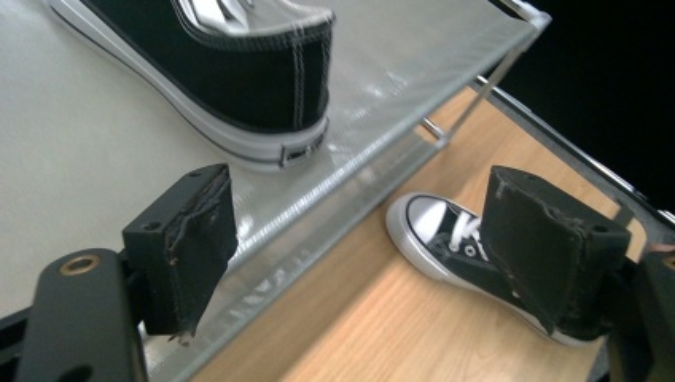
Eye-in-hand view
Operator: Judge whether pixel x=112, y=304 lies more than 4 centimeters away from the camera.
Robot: yes
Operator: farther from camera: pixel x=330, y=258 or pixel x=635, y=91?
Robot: pixel x=635, y=91
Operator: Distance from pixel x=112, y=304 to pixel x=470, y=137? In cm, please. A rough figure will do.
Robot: 51 centimeters
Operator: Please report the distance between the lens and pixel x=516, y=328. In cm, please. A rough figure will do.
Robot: 37 centimeters
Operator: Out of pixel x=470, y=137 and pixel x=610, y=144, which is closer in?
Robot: pixel x=470, y=137
